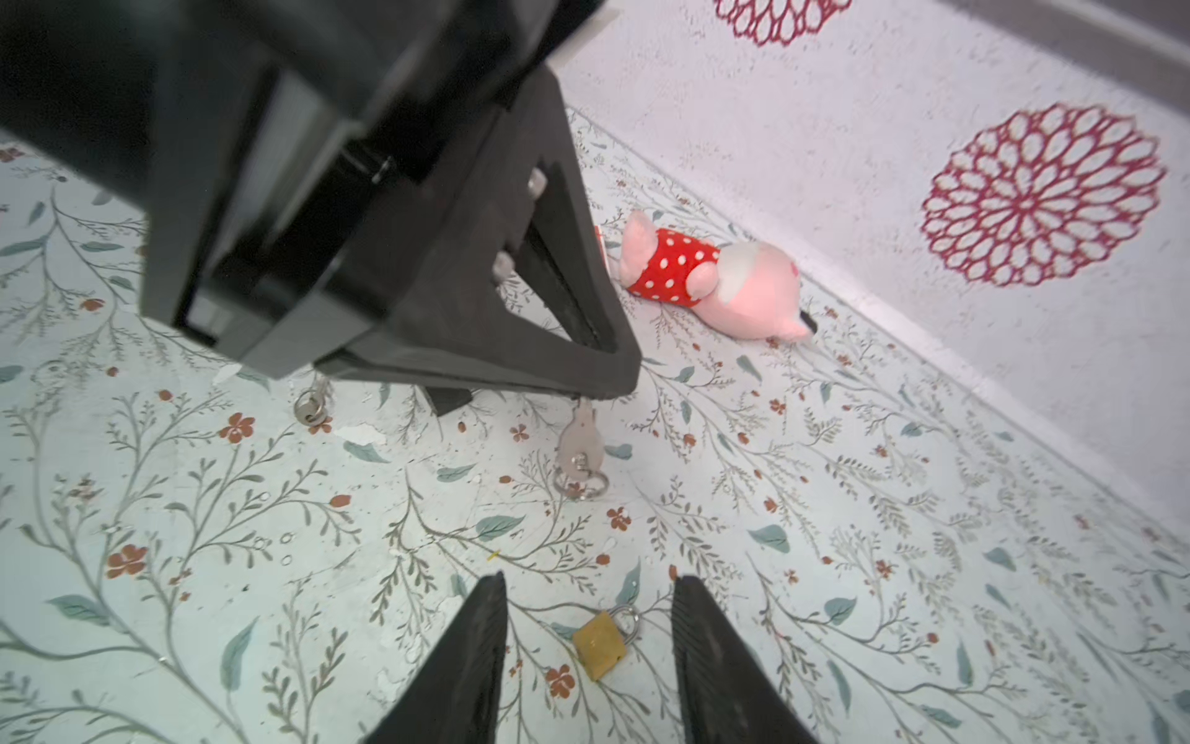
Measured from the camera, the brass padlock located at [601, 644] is 23.8 cm away.
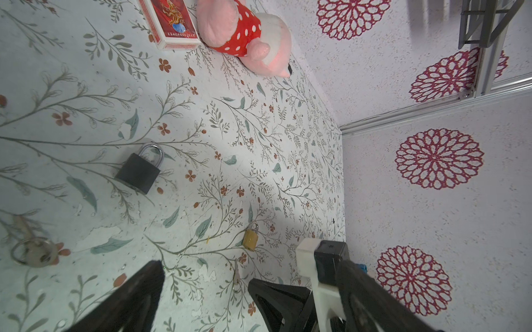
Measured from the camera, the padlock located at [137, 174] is 18.7 cm away.
